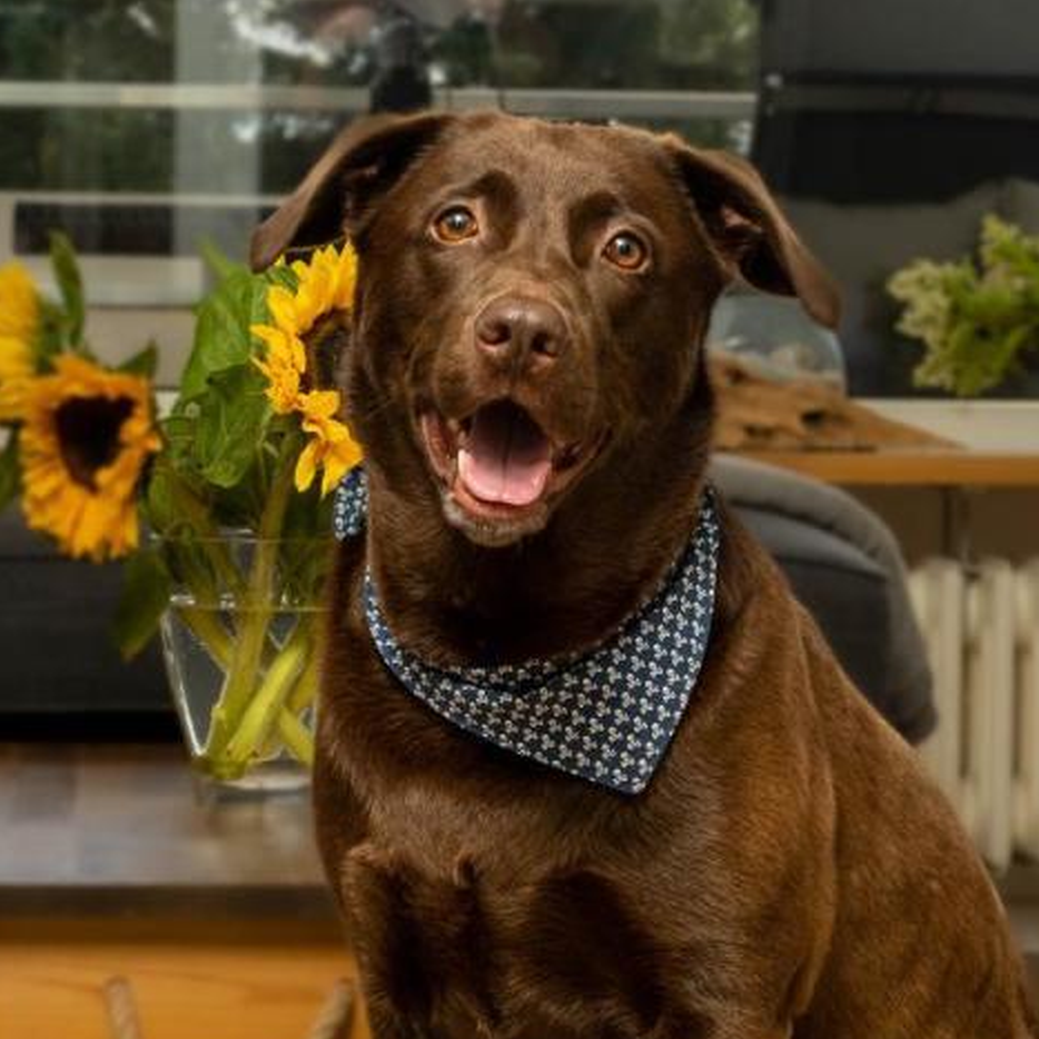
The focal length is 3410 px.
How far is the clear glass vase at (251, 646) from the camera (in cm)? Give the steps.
Opposite edges: (246, 533), (228, 790)
Real span ≈ 19.6 cm
Span in the image = √((246 − 228)² + (790 − 533)²) = 258 px
Depth = focal length × real span ÷ span in the image = 3410 × 19.6 ÷ 258 = 259.1 cm
